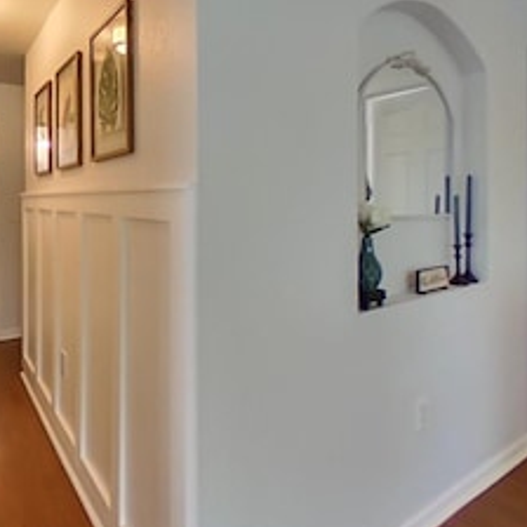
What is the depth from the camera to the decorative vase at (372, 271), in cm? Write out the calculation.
Opposite edges: (368, 232), (372, 308)
Physical span parallel to the image plane ≈ 28.8 cm
Span in the image = √((372 − 368)² + (308 − 232)²) = 76 px
Focal length ≈ 480 px
Depth = focal length × physical span ÷ span in the image = 480 × 28.8 ÷ 76 = 181.9 cm
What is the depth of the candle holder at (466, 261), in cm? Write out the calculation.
Opposite edges: (458, 232), (465, 285)
Physical span parallel to the image plane ≈ 25.6 cm
Span in the image = √((465 − 458)² + (285 − 232)²) = 53 px
Depth = focal length × physical span ÷ span in the image = 480 × 25.6 ÷ 53 = 231.8 cm
